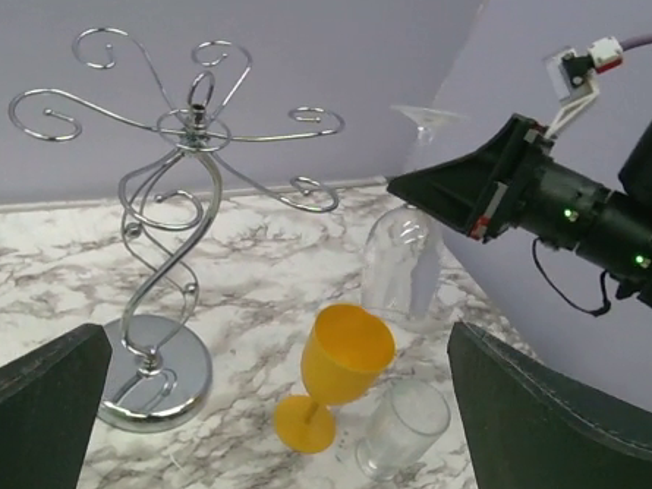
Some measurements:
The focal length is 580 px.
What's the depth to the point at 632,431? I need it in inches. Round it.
That's 3 in.
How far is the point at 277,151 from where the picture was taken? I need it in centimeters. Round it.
Its depth is about 94 cm.
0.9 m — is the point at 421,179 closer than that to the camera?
Yes
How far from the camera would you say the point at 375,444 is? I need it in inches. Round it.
It's 24 in away.
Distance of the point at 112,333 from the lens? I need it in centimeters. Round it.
Approximately 64 cm.
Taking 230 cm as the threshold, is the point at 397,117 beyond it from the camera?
No
